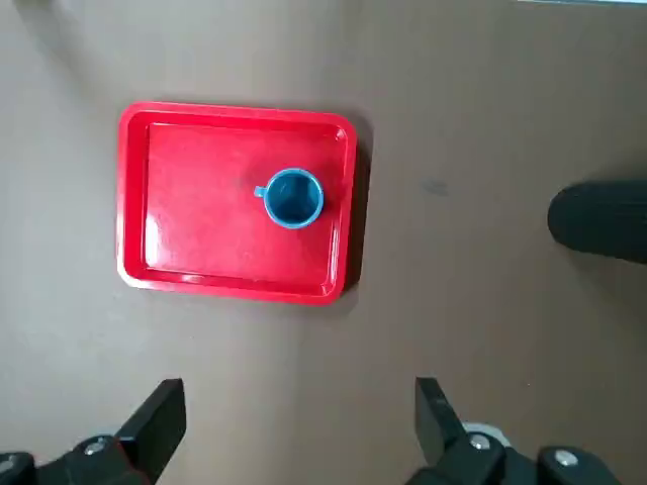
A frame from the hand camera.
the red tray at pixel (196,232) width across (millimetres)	332
